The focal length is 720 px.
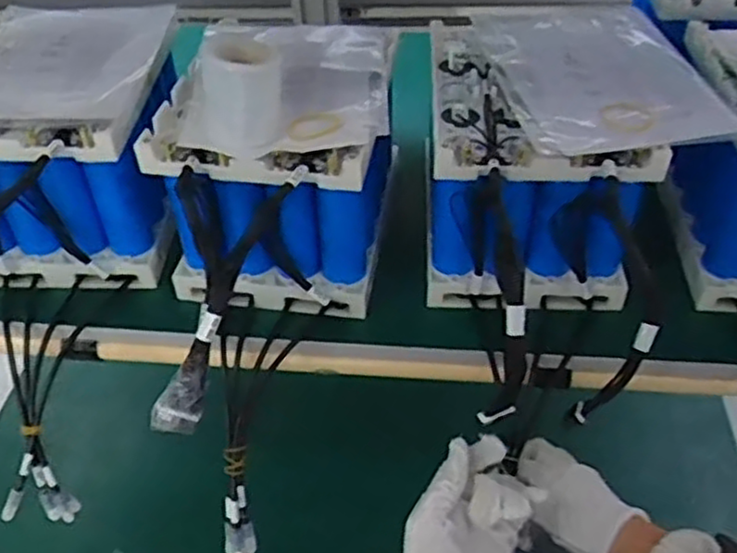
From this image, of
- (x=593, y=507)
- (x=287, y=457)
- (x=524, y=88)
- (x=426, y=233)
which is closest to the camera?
(x=593, y=507)

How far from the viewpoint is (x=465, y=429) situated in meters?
1.002

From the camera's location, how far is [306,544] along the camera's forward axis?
39.53 inches

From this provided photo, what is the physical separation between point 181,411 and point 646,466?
0.754 meters

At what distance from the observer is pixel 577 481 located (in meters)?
0.560

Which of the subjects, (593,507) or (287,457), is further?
(287,457)

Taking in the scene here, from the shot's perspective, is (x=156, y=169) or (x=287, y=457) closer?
(x=156, y=169)

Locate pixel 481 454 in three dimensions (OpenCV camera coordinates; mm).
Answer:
(81, 127, 514)

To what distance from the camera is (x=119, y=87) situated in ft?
1.966

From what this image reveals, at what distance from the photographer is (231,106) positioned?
0.539m

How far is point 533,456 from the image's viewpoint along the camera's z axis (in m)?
0.601

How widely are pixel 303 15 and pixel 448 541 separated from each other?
0.994 metres

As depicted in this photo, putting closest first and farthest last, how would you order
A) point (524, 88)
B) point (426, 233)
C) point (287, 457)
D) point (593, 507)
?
point (593, 507) < point (524, 88) < point (426, 233) < point (287, 457)

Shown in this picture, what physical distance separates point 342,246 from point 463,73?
186 millimetres

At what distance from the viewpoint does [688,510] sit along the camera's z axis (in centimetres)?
102.2

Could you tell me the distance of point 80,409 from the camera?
1157 millimetres

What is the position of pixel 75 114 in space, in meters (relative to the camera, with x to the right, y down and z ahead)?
(-0.232, -0.128, 0.580)

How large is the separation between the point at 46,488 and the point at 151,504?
0.410 m

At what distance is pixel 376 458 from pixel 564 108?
0.601 meters

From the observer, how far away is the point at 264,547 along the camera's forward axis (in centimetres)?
99.2

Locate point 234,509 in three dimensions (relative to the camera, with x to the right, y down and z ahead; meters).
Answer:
(-0.115, 0.200, 0.616)

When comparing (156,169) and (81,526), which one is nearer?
(156,169)

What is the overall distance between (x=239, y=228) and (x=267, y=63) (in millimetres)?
133
